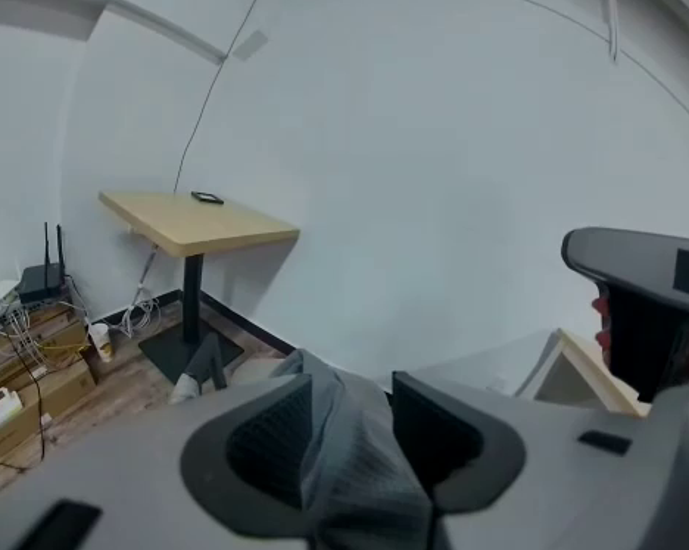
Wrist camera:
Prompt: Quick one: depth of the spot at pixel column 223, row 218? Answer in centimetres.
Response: 67.4 centimetres.

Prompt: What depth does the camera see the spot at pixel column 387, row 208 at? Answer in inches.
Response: 31.8 inches.

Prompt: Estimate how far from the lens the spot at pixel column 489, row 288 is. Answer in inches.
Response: 29.9 inches.

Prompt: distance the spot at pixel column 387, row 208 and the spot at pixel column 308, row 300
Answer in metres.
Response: 0.544 metres.

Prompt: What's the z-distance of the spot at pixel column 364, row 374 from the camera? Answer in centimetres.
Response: 102.9 centimetres.

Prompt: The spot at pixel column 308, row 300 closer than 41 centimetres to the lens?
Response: No.

